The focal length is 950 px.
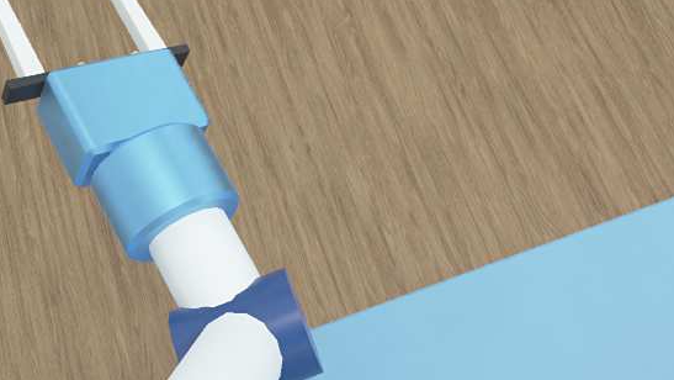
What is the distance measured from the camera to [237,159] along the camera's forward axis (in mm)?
1712

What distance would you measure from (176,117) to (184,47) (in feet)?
0.21

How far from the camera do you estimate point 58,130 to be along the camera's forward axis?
0.52 m

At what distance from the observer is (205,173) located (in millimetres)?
507

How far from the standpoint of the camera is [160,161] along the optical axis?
1.640 feet

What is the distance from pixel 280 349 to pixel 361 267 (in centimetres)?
113.6

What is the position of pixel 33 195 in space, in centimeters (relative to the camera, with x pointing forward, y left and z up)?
(172.6, 54.7, -1.0)

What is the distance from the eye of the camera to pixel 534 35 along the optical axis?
1749mm

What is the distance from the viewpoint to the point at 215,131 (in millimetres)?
1739

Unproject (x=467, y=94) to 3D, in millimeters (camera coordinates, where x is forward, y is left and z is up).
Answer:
(1715, -236, 173)

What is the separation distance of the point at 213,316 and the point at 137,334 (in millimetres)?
1167

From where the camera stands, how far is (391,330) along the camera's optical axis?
24.69 inches

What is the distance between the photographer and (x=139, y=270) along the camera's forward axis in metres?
1.65

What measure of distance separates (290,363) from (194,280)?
66mm

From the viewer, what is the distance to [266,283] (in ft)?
1.61

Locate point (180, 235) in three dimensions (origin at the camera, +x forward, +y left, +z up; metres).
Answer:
(0.500, 0.082, -0.023)
